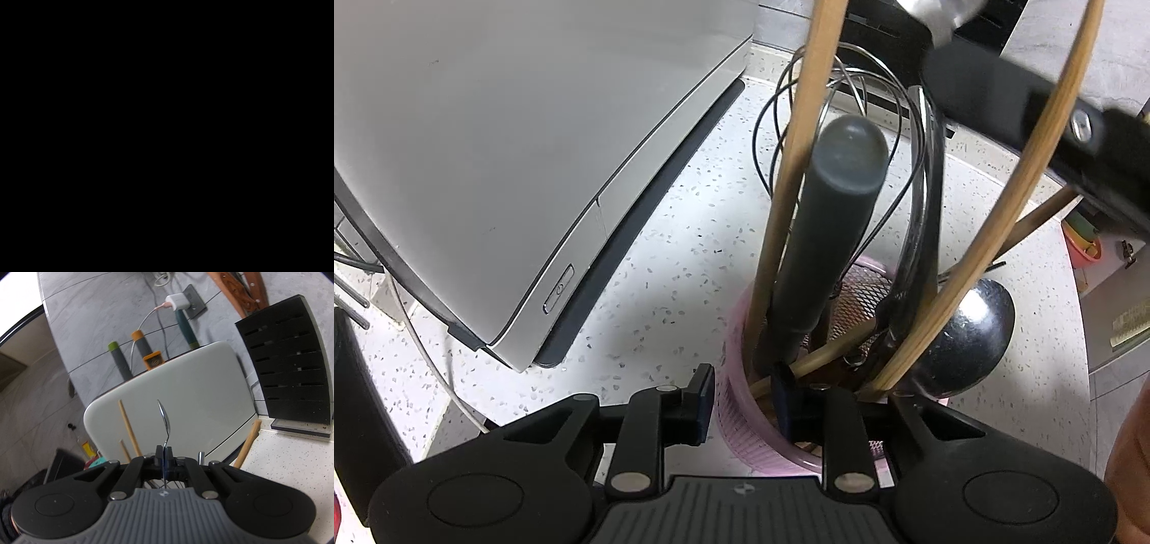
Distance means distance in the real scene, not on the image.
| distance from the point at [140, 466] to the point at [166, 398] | 21 cm |
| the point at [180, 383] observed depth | 30 cm |
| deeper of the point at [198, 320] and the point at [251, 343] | the point at [198, 320] |
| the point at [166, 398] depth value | 29 cm |
